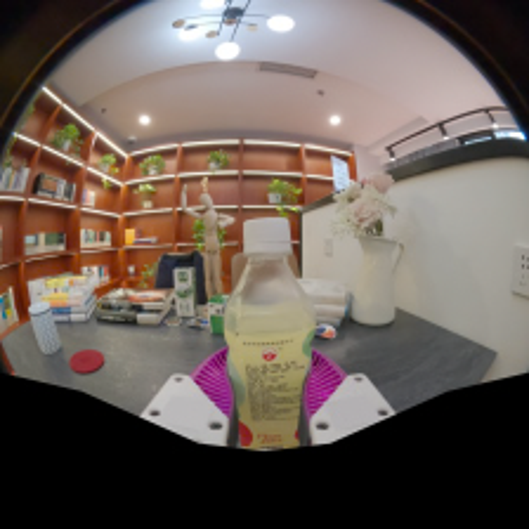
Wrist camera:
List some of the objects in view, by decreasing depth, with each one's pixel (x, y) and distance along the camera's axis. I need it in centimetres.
1. green potted plant: [284, 194]; 238.4 cm
2. green potted plant: [149, 270]; 236.2 cm
3. green potted plant: [218, 159]; 226.0 cm
4. green potted plant: [145, 190]; 215.8 cm
5. green potted plant: [154, 164]; 208.6 cm
6. green potted plant: [107, 164]; 164.7 cm
7. white green box: [183, 277]; 51.5 cm
8. wooden mannequin figure: [211, 218]; 50.5 cm
9. white pitcher vase: [374, 284]; 43.0 cm
10. pink white flower bouquet: [362, 206]; 40.2 cm

